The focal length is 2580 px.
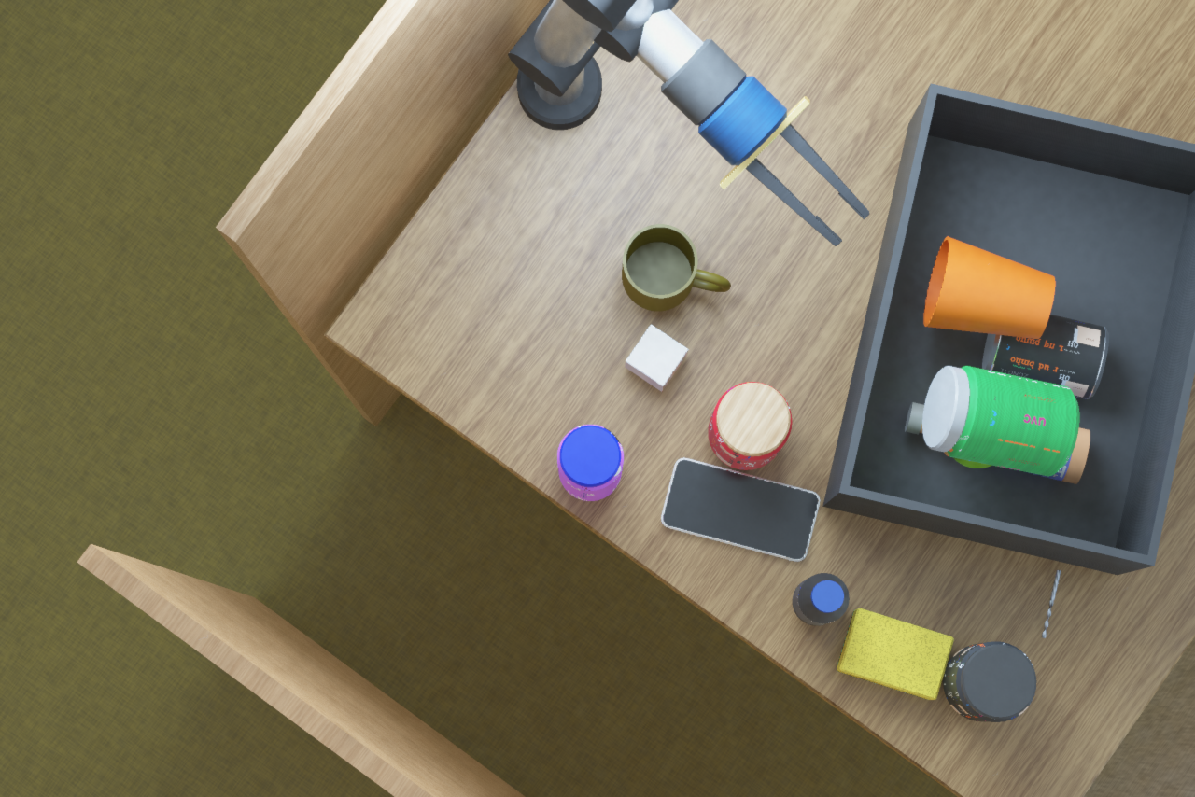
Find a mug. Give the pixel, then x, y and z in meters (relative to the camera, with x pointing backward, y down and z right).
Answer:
(664,269), at (-2.598, -0.130, 0.067)

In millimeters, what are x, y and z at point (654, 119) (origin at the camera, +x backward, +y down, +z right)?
(-2620, -283, 58)

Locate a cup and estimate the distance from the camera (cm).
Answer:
(987, 293), 245.3 cm

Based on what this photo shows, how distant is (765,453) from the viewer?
2453 mm

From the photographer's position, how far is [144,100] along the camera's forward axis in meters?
3.508

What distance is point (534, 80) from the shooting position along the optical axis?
2.472 metres

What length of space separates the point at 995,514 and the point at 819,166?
1.555 ft

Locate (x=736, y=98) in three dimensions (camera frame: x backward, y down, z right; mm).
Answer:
(-2252, -262, 121)

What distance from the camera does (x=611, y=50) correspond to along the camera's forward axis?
2.288m

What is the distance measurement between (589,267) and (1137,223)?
1.820ft

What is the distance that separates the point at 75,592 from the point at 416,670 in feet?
1.528

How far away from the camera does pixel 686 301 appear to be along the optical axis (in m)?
2.598

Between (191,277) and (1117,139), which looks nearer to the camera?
(1117,139)

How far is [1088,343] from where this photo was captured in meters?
2.518

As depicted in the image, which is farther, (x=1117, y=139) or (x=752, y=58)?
(x=752, y=58)

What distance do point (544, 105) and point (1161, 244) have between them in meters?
0.637

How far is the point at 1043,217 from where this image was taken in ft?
8.552

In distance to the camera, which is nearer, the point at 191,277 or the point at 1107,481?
the point at 1107,481

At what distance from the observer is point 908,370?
8.490 ft
